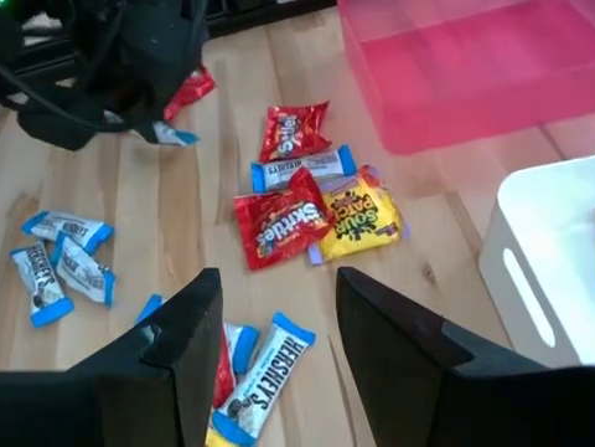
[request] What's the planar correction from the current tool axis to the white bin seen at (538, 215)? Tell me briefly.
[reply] Move 19 centimetres right and 4 centimetres down.
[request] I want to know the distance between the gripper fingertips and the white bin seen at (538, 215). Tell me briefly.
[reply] It's 26 centimetres.
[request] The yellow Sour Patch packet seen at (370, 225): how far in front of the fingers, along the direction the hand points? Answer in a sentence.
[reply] The yellow Sour Patch packet seen at (370, 225) is 20 centimetres ahead.
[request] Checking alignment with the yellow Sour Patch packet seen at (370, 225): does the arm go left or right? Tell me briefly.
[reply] Right!
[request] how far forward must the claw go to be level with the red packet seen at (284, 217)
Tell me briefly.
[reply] The red packet seen at (284, 217): 22 centimetres.
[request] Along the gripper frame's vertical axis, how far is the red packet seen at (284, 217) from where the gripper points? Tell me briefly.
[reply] The gripper should go 6 centimetres down.
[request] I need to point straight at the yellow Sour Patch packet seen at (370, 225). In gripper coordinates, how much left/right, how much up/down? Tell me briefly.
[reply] Move the gripper 8 centimetres right and 6 centimetres down.
